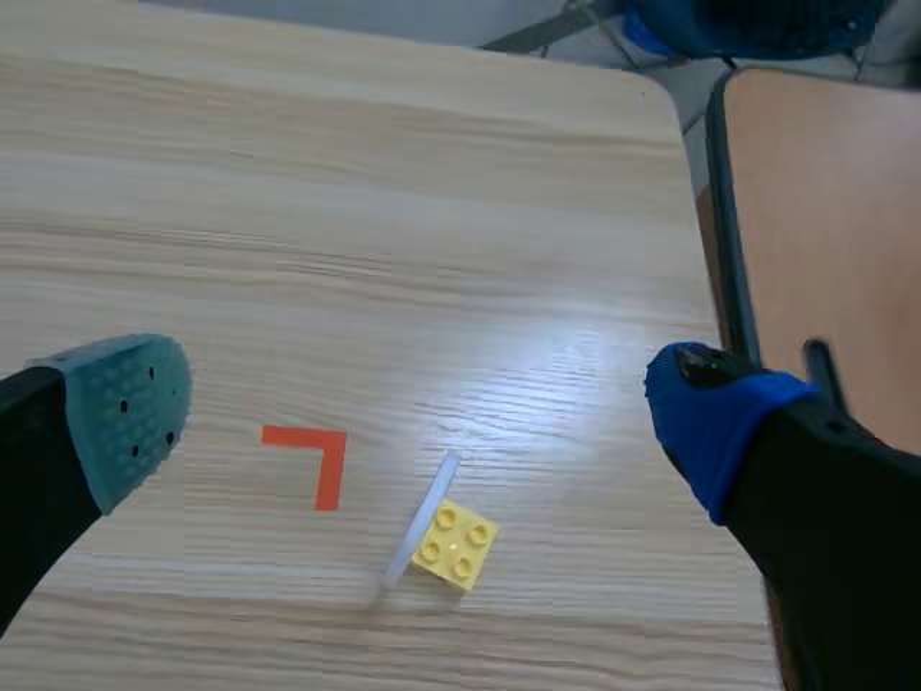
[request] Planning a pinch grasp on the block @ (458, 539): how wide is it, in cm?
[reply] 2.9 centimeters.
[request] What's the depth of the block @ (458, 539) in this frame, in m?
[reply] 0.257 meters.
